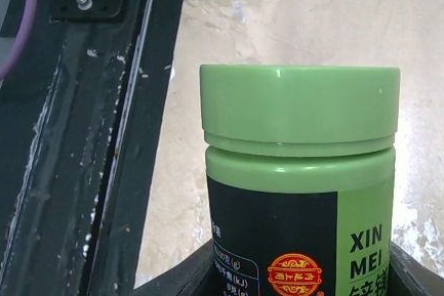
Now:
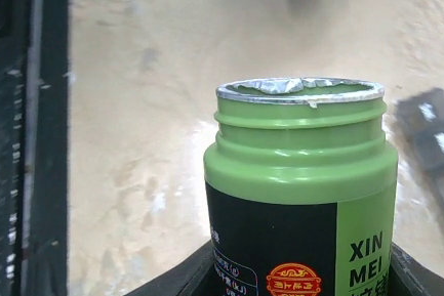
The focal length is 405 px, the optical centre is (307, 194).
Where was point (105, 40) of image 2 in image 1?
[209, 41]
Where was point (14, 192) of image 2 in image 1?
[102, 174]
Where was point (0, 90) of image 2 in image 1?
[105, 73]
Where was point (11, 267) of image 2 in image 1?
[86, 247]
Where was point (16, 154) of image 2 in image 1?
[110, 137]
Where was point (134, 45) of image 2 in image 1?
[237, 51]
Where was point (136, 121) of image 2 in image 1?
hidden
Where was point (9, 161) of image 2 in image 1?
[103, 143]
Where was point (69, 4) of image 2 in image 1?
[183, 1]
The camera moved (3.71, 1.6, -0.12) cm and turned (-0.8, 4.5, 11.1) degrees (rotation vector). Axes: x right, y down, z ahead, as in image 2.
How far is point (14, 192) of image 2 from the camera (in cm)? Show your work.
In image 1: (102, 174)
Lens distortion: too large to triangulate
Estimated depth ≈ 31.6 cm
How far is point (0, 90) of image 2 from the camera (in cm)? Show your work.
In image 1: (105, 73)
Lens distortion: too large to triangulate
Estimated depth ≈ 34.0 cm
